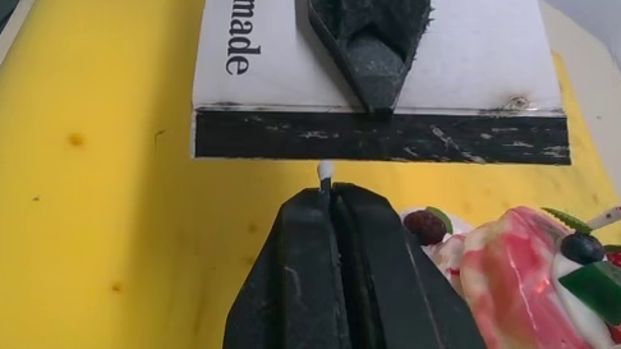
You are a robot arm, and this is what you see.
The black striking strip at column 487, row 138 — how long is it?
Somewhere around 8.2 centimeters.

